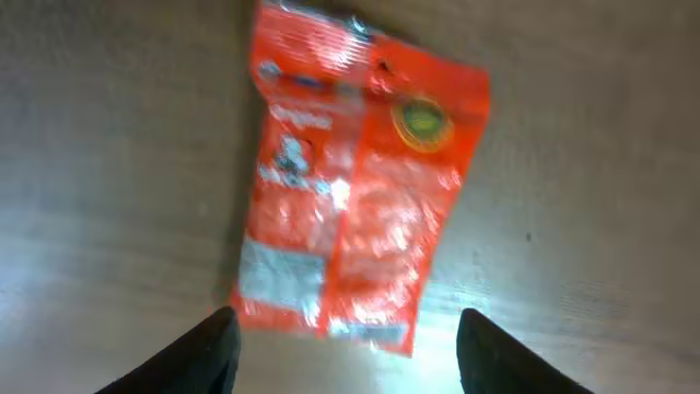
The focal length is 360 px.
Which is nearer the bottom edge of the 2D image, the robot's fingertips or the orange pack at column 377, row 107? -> the robot's fingertips
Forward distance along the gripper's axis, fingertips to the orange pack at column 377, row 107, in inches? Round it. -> 3
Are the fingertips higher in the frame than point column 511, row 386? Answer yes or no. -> yes
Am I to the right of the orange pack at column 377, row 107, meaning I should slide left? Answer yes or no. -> no
